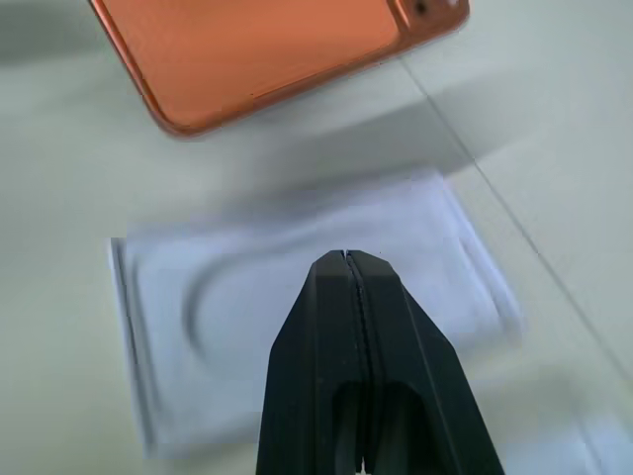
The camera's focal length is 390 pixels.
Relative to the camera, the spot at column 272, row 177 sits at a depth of 0.232 meters.
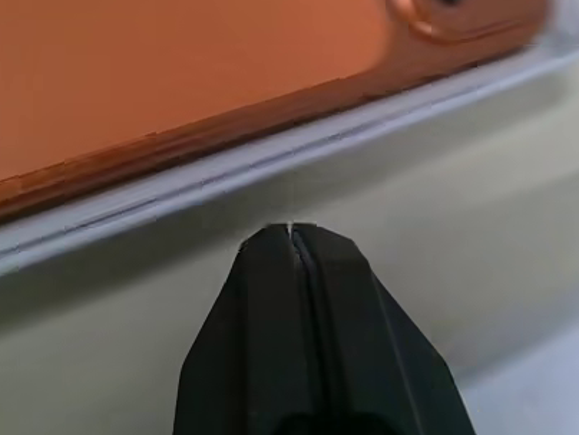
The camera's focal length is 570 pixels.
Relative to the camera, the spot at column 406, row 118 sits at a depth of 0.124 meters.
